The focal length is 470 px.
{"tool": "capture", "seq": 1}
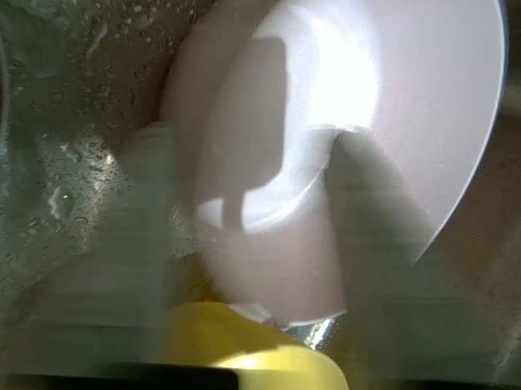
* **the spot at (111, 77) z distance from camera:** 15.3 cm
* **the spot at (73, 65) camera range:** 14.3 cm
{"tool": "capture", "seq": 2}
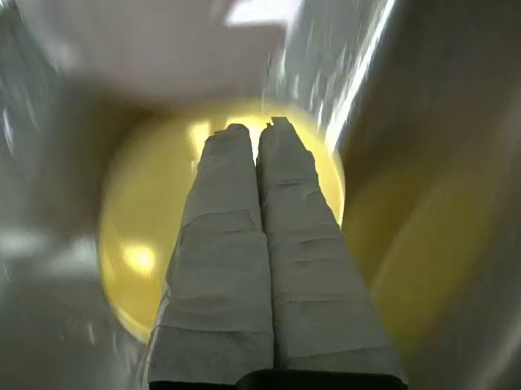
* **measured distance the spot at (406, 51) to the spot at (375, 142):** 5.5 cm
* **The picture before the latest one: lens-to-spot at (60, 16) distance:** 13.3 cm
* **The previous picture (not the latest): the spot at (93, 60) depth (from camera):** 14.6 cm
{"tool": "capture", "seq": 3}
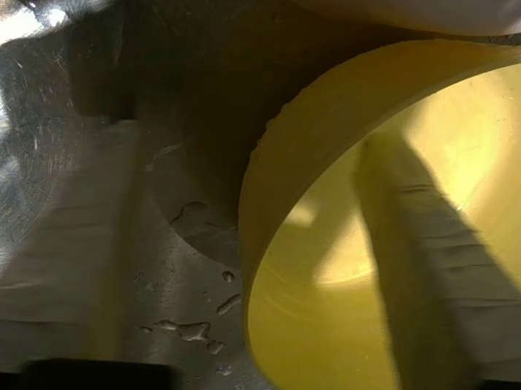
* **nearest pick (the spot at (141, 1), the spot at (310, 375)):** the spot at (141, 1)
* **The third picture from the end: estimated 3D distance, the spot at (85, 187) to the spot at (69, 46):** 4.9 cm
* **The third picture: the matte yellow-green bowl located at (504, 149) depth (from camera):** 17.1 cm
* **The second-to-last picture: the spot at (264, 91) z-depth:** 25.5 cm
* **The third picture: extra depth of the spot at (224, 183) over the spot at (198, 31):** 2.8 cm
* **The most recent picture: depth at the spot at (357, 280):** 19.1 cm
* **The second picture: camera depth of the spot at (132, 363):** 27.1 cm
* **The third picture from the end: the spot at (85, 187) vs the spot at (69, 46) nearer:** the spot at (69, 46)
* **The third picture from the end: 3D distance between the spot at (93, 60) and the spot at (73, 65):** 0.7 cm
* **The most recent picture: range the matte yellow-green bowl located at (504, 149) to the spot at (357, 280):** 7.1 cm
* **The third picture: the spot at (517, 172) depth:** 17.2 cm
